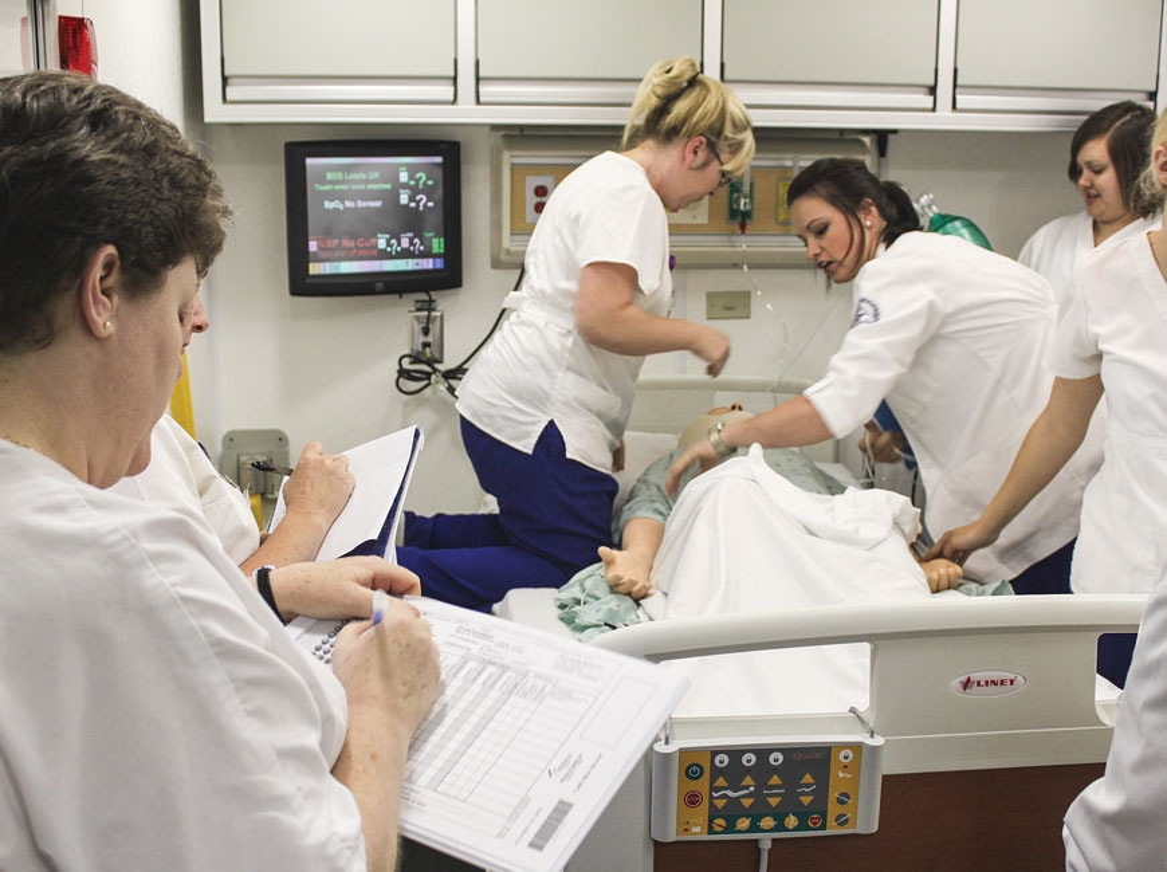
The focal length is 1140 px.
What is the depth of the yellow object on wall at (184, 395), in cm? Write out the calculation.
Edges: (184, 354), (193, 439)
Real span ≈ 18.3 cm
Apparent span = √((193 - 184)² + (439 - 354)²) = 85 px
Distance = focal length · real span / apparent span = 1140 · 18.3 / 85 = 245.4 cm
